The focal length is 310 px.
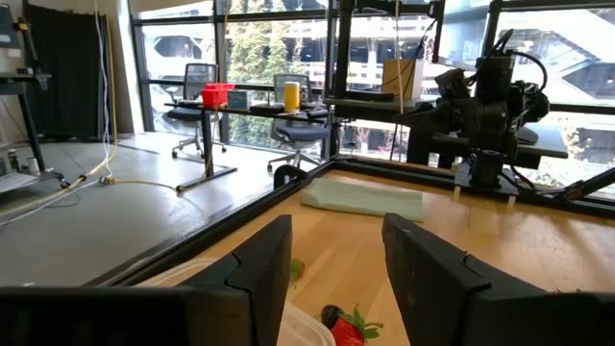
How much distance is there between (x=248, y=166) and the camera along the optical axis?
11.551 ft

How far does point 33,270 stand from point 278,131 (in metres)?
2.085

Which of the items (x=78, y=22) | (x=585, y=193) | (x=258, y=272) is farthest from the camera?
(x=78, y=22)

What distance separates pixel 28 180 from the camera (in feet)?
8.464

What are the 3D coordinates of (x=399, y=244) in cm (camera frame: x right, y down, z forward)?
(2.6, 2.0, 9.0)

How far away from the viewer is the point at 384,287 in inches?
15.01

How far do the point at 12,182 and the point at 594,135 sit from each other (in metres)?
4.681

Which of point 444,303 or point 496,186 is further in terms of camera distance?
point 496,186

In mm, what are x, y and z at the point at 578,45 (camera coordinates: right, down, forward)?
(2038, -992, 2344)

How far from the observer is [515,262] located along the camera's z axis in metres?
0.443

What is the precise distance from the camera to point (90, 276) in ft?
5.373

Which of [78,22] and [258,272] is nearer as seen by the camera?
[258,272]

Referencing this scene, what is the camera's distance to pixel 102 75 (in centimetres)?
396.6

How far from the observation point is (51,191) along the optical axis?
2629 millimetres

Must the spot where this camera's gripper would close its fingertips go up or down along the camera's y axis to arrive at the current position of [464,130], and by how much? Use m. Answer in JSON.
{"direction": "up", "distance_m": 0.097}

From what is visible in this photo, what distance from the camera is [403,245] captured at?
87 mm

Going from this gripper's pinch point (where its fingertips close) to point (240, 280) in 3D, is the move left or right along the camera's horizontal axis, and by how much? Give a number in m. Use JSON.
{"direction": "left", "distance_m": 0.024}

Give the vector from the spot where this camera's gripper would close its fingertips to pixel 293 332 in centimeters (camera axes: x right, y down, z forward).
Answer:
(-2.7, 13.7, 20.0)

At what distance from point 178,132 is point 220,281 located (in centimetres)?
474.4

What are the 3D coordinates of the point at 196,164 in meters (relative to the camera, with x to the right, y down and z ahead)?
(-1.255, -0.122, 3.421)

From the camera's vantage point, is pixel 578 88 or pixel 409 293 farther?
pixel 578 88

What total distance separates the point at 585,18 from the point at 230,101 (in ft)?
8.951

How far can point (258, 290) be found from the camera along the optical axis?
0.209 feet

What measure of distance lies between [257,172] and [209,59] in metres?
1.610

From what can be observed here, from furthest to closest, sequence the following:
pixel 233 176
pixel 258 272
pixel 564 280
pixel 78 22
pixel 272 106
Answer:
pixel 78 22, pixel 233 176, pixel 272 106, pixel 564 280, pixel 258 272

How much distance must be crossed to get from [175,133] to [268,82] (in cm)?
177.6

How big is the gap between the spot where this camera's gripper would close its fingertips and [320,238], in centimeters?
38.7
